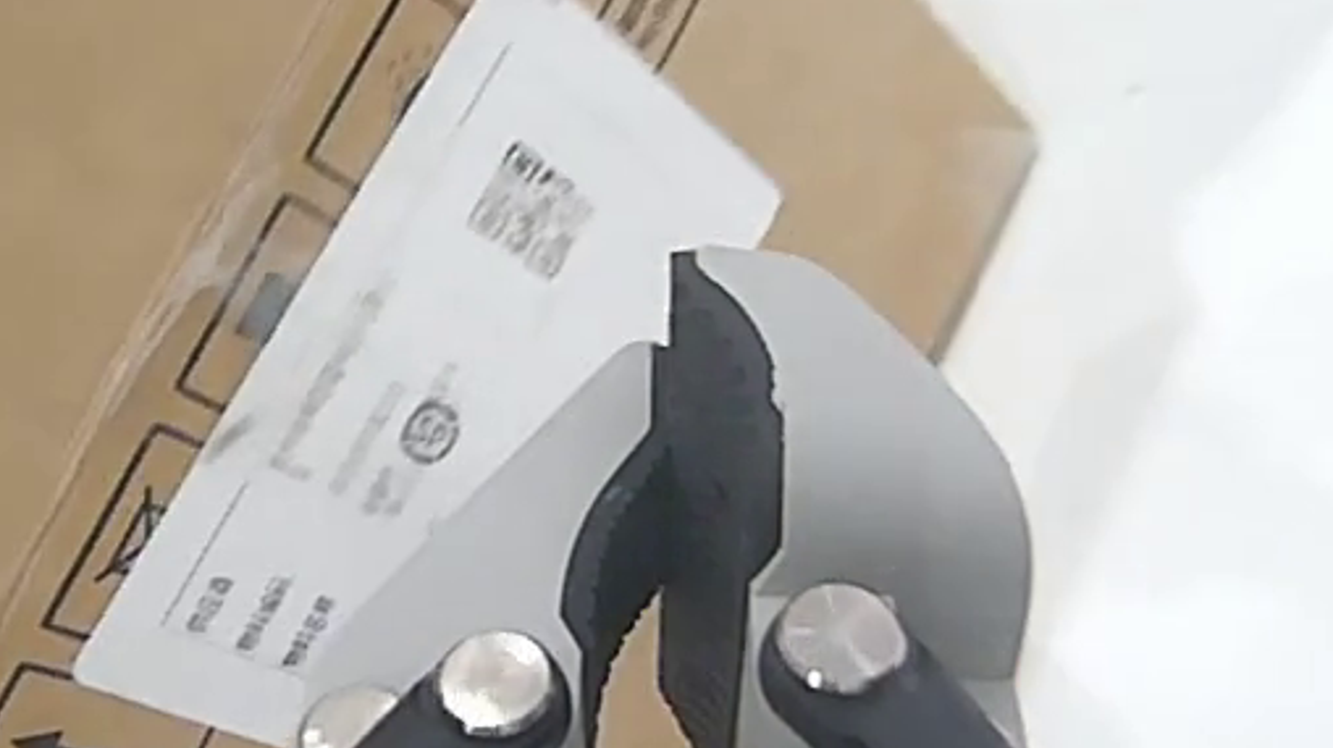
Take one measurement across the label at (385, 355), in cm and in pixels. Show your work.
Real size ~ 12.8 cm
Edge pixels: (82, 675), (654, 74)
Size in pixels = sqrt((654 - 82)**2 + (675 - 74)**2) = 830 px
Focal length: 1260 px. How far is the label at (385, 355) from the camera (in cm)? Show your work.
Depth = focal length * real size / size in pixels = 1260 * 12.8 / 830 = 19.4 cm
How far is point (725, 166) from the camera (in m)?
0.23
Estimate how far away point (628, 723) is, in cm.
24.5
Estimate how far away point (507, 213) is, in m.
0.20
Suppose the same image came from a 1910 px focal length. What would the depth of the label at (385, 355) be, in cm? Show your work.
Depth = focal length * real size / size in pixels = 1910 * 12.8 / 830 = 29.5 cm
